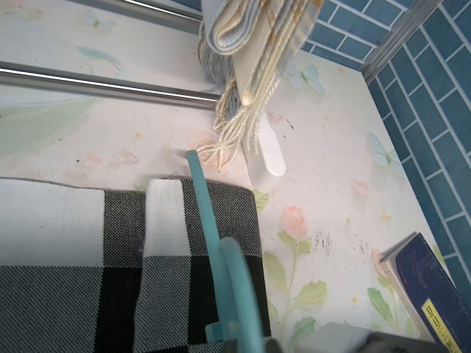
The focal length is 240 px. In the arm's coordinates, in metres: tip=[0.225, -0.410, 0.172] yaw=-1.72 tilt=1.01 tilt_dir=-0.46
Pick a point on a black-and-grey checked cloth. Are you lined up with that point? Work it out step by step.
Black-and-grey checked cloth: at (55, 319)
Where the gripper would land if it went straight down: (183, 340)
Offset right in the picture ≈ -0.096 m
Offset up in the picture ≈ 0.015 m
Picture right, in the arm's axes = (cos(yaw), sin(yaw)) = (cos(-1.72), sin(-1.72)) = (-0.149, -0.989)
Picture up, in the arm's axes = (-sin(yaw), cos(yaw)) = (0.989, -0.149)
Move = offset right × picture right + offset up × picture up = -0.096 × (-0.149, -0.989) + 0.015 × (0.989, -0.149) = (0.029, 0.093) m
Target = tip + move = (0.225, -0.410) + (0.029, 0.093) = (0.254, -0.317) m
Distance to move = √(0.029² + 0.093²) = 0.097 m
Lined up (within 0.02 m)? 0.097 ≥ 0.02, so no
